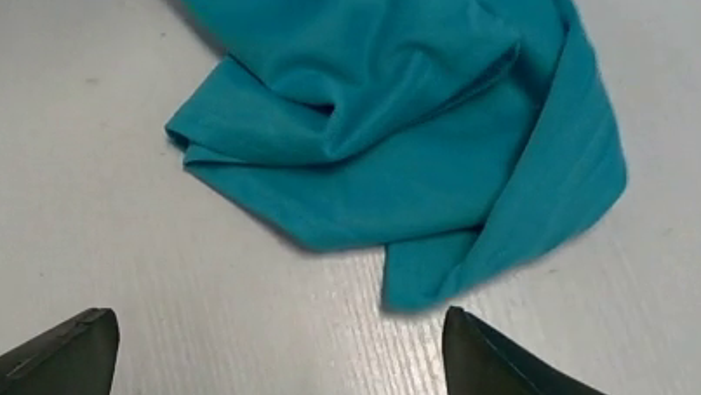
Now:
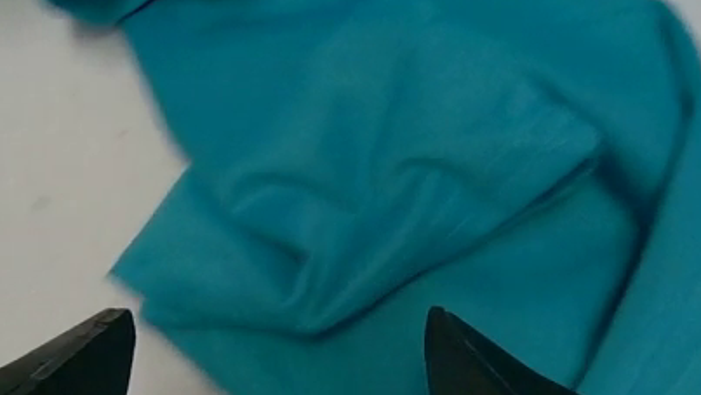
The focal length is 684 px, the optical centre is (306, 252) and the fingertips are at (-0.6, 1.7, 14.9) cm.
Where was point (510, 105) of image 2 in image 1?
[469, 9]
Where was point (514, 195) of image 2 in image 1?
[467, 68]
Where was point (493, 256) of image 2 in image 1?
[444, 121]
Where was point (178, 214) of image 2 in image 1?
[223, 86]
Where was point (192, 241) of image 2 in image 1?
[236, 104]
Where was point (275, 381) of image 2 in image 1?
[298, 202]
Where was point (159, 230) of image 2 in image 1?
[206, 98]
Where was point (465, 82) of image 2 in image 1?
out of view
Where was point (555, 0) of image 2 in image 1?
out of view
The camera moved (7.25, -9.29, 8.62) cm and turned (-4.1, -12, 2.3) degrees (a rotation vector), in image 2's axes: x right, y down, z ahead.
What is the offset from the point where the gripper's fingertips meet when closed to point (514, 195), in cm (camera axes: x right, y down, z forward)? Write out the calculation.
Same point in image 1: (467, 68)
Lens distortion: small
Corrected for the turn = (467, 68) rotated by (4.1, 12, -2.3) degrees = (625, -12)
Shift in y = -12 - 195 = -207 px
Pixels from centre = -12 - 252 = -264 px
Depth = (focal length * move down - pixels from centre * move ahead) / shift = (684 * (-9.29) - (-264) * 8.62) / (-207) = (-6354.36 - (-2275.68)) / (-207) = -4078.68 / (-207) = 19.7 cm
Right of the camera = (x - centre x) * depth / focal length = (514 - 306) * 19.7 / 684 = 6.0 cm
Down from the camera = (y - centre y) * depth / focal length = (195 - 252) * 19.7 / 684 = -1.6 cm
From the fingertips = (right, down, depth) - fingertips = (6.0, -1.6, 19.7) - (-0.6, 1.7, 14.9) = (6.6, -3.3, 4.8) cm
Between the fingers? no
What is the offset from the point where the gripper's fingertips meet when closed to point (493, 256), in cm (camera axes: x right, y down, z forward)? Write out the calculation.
Same point in image 1: (444, 121)
Lens distortion: small
Corrected for the turn = (444, 121) rotated by (4.1, 12, -2.3) degrees = (599, 50)
Shift in y = 50 - 256 = -206 px
Pixels from centre = 50 - 252 = -202 px
Depth = (focal length * move down - pixels from centre * move ahead) / shift = (684 * (-9.29) - (-202) * 8.62) / (-206) = (-6354.36 - (-1741.24)) / (-206) = -4613.12 / (-206) = 22.4 cm
Right of the camera = (x - centre x) * depth / focal length = (493 - 306) * 22.4 / 684 = 6.1 cm
Down from the camera = (y - centre y) * depth / focal length = (256 - 252) * 22.4 / 684 = 0.1 cm
From the fingertips = (right, down, depth) - fingertips = (6.1, 0.1, 22.4) - (-0.6, 1.7, 14.9) = (6.7, -1.6, 7.5) cm
Between the fingers? no
